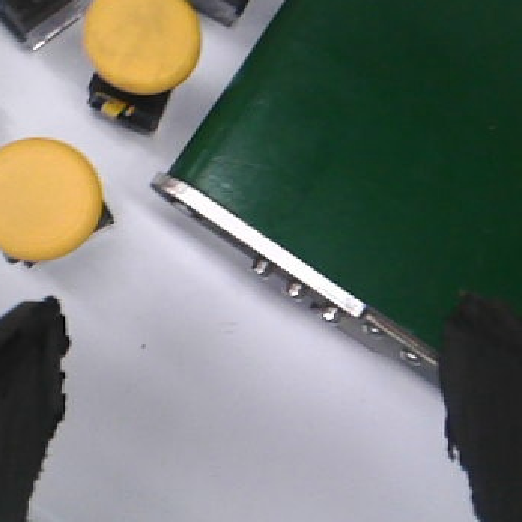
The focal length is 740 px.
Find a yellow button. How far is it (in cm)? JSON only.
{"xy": [142, 27], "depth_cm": 23.7}
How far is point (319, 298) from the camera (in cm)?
24.9
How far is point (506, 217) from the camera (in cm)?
25.8
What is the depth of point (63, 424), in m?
0.287
